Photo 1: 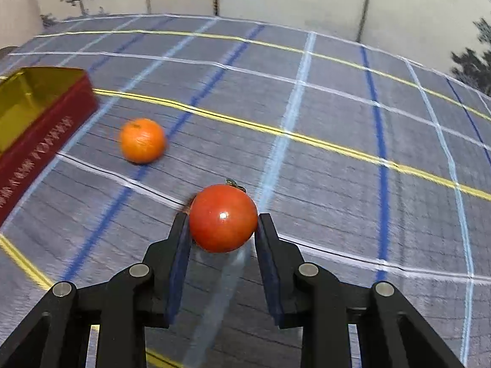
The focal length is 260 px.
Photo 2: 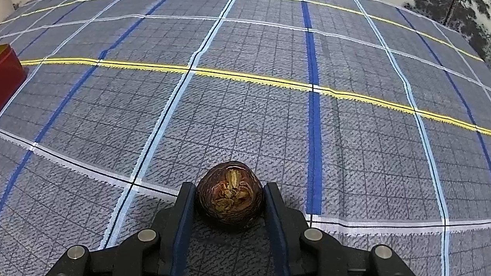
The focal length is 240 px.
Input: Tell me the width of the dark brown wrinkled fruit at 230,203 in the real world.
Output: 1.3 inches.
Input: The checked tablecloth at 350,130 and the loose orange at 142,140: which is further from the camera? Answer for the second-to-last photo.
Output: The checked tablecloth.
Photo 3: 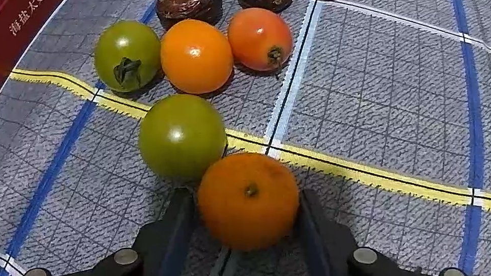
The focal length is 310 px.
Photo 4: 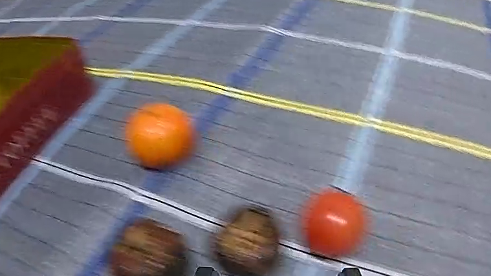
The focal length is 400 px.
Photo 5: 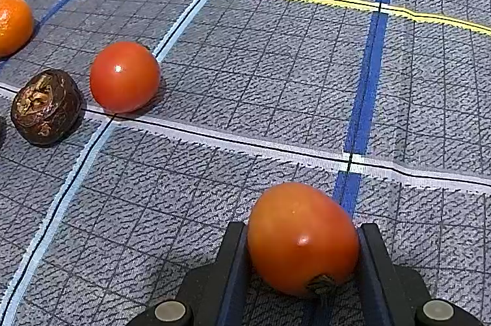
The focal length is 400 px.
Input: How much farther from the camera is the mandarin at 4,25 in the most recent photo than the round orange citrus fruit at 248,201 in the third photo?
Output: 3.1 inches.
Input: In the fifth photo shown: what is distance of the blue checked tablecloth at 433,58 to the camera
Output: 7.5 inches.
